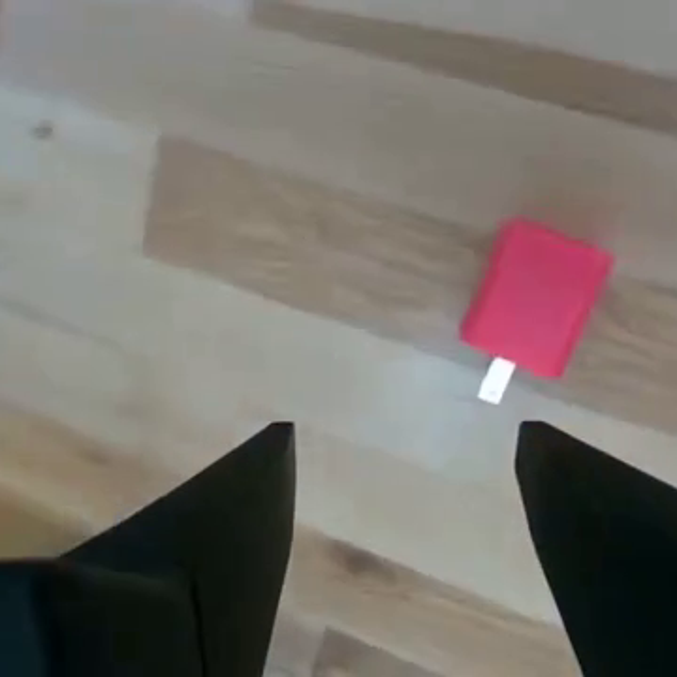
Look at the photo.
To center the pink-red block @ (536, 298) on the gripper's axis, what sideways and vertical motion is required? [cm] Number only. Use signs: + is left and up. -4, +1
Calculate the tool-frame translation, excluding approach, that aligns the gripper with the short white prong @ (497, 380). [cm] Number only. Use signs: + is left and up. -4, -3
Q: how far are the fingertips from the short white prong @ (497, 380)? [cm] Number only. 11
